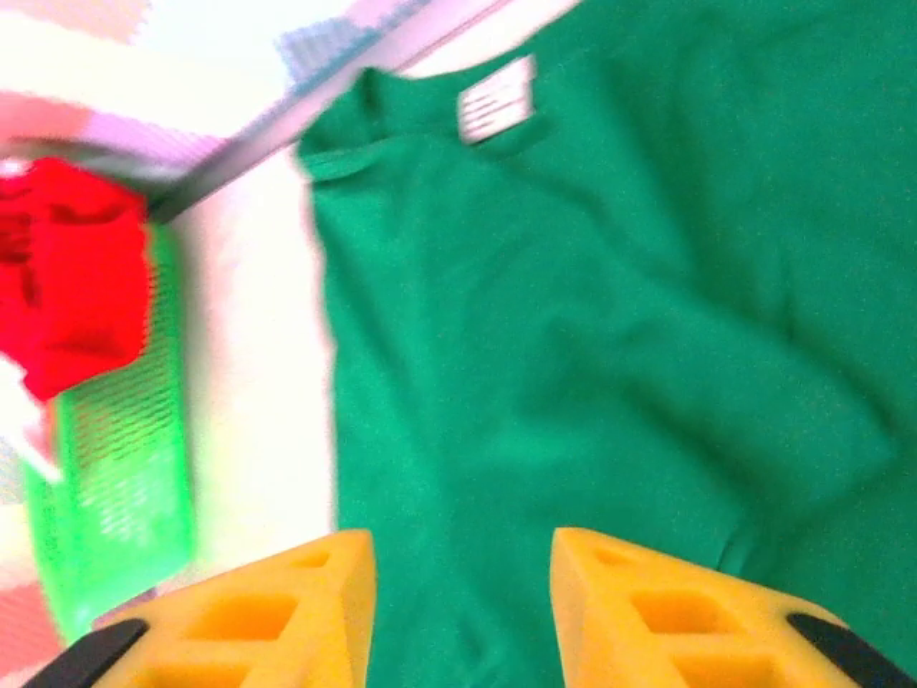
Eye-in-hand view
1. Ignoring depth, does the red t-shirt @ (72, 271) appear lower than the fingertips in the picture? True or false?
False.
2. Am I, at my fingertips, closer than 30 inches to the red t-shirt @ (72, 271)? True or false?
true
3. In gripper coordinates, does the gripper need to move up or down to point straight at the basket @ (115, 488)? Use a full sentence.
To aim directly at the basket @ (115, 488), the end effector must shift, in its own frame, down.
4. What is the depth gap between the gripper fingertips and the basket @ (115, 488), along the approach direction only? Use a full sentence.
The forward distance from the fingertips along the gripper's axis to the basket @ (115, 488) is 10.7 inches.
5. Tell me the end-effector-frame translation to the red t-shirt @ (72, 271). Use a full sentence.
The TCP reaches the red t-shirt @ (72, 271) after a tool-frame translation of 10.2 inches left, 1.9 inches down and 11.5 inches forward.
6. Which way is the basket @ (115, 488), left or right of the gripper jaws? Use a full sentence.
Measured against the claw, the basket @ (115, 488) lies left.
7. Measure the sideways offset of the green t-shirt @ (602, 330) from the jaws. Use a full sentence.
Measured left/right from the fingertips, the green t-shirt @ (602, 330) sits 1.8 inches right.
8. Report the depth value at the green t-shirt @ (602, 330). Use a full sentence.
In camera coordinates, the green t-shirt @ (602, 330) has a depth of 7.1 inches.
